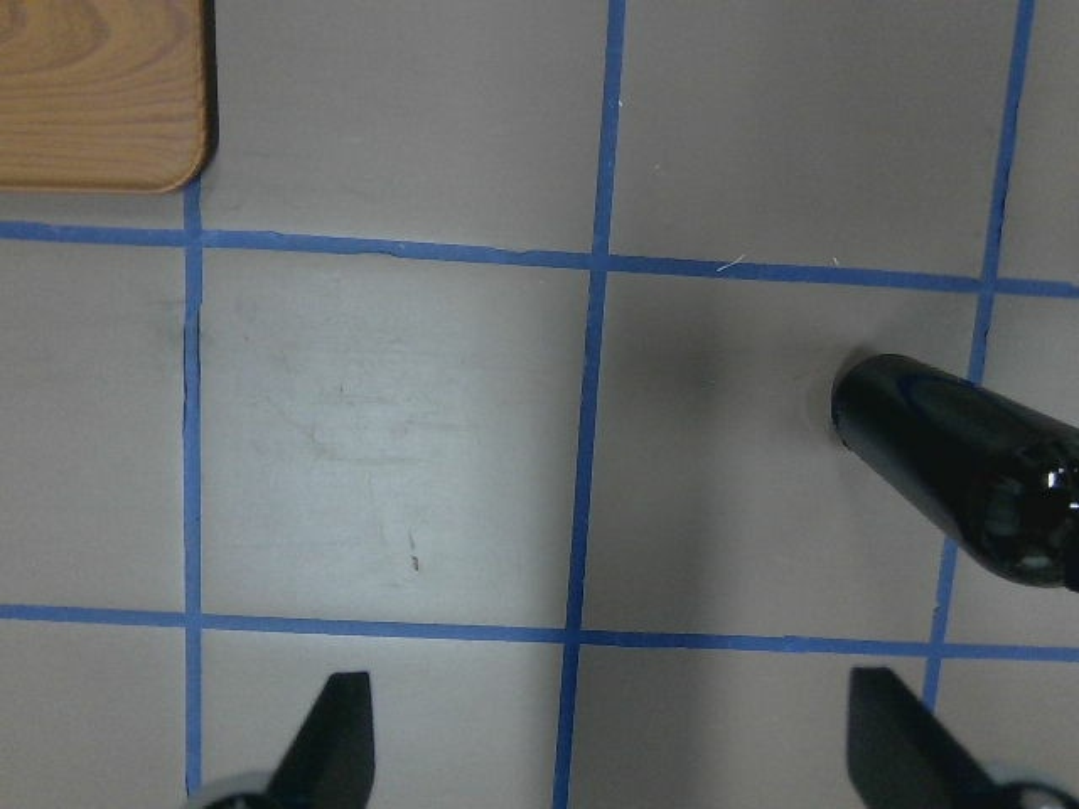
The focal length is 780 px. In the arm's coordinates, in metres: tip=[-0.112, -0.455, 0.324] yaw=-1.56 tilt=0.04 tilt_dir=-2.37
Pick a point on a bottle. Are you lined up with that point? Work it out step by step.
Bottle: at (987, 464)
Going straight down, the gripper lands at: (549, 429)
Offset right in the image ≈ 0.178 m
Offset up in the image ≈ 0.009 m (measured parallel to the ground, though from here the point appears below the landing spot)
Image right, in the arm's axes = (cos(yaw), sin(yaw)) = (cos(-1.56), sin(-1.56)) = (0.011, -1.000)
Image up, in the arm's axes = (-sin(yaw), cos(yaw)) = (1.000, 0.011)
Move = offset right * image right + offset up * image up = 0.178 * (0.011, -1.000) + 0.009 * (1.000, 0.011) = (0.011, -0.178) m
Target = tip + move = (-0.112, -0.455) + (0.011, -0.178) = (-0.101, -0.633) m
Distance to move = sqrt(0.011^2 + (-0.178)^2) = 0.178 m
Lined up (within 0.02 m)? 0.178 >= 0.02, so no
